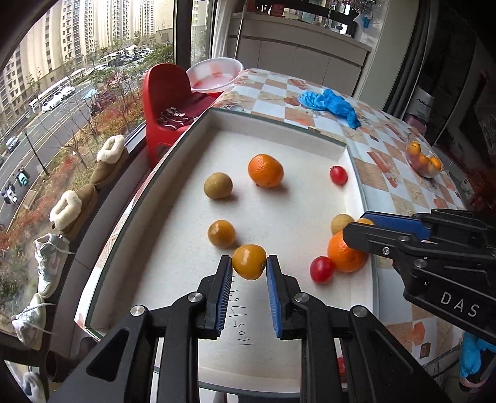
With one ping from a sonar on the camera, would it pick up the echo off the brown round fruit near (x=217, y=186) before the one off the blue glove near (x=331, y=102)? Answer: Yes.
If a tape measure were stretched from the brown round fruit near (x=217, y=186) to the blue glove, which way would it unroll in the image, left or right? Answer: Right.
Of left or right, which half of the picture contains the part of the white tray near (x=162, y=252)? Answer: Left.
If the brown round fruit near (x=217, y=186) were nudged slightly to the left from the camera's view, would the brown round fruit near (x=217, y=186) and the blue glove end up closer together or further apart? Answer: Further apart.
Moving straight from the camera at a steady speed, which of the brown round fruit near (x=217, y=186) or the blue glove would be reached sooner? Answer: The brown round fruit.
